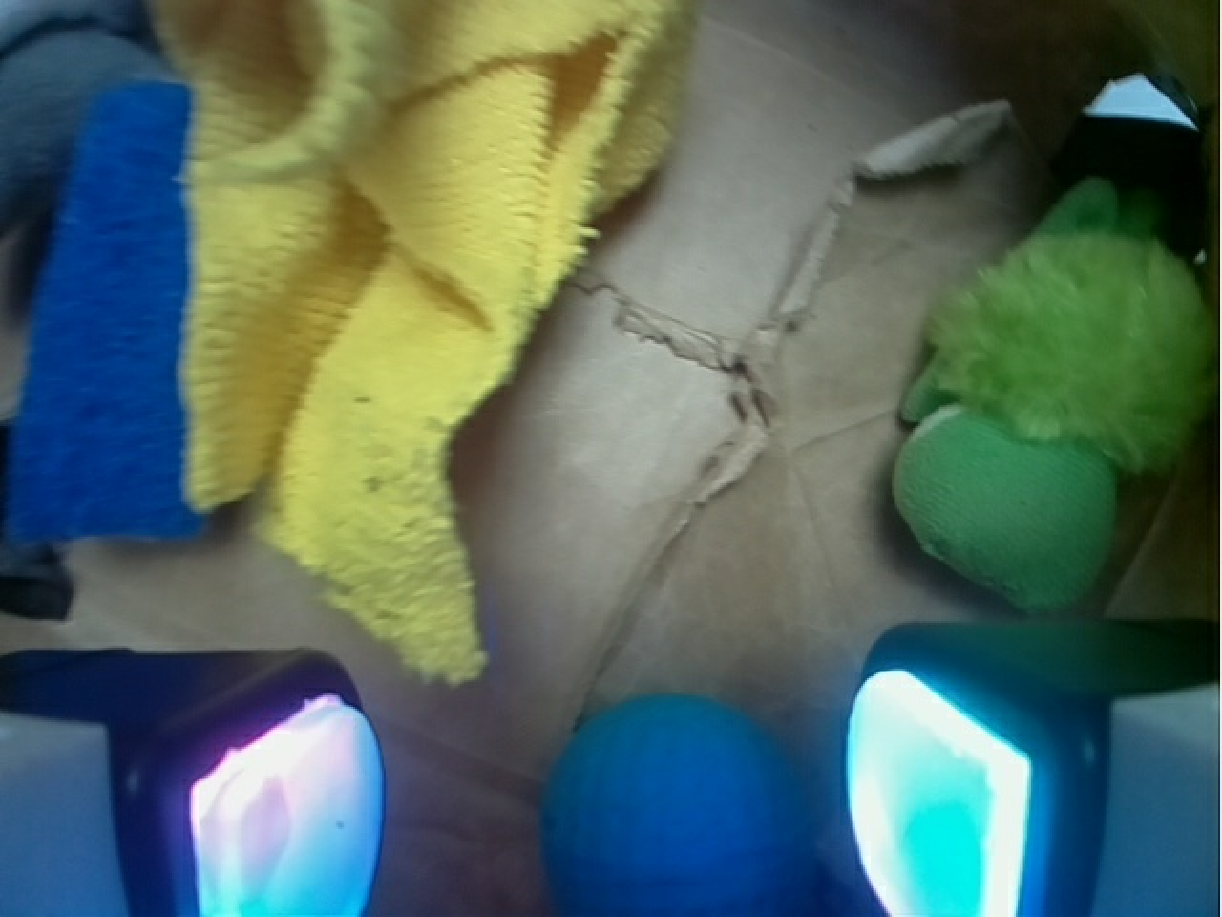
Planning a pinch grasp on the lime-green plush toy: how wide is it (millimeters)? No need to be exact.
Answer:
45 mm.
At what distance from the camera does the yellow cloth appear (millimeters)? No need to be exact.
Answer:
83 mm.
Estimate the camera's range to the lime-green plush toy. Report lengths in millimeters. No need to be exact.
Answer:
92 mm.
Distance between the blue ball seen at (673, 801) and the lime-green plush toy seen at (1066, 381) please
Report lengths in millimeters. No need to be exact.
Answer:
85 mm.
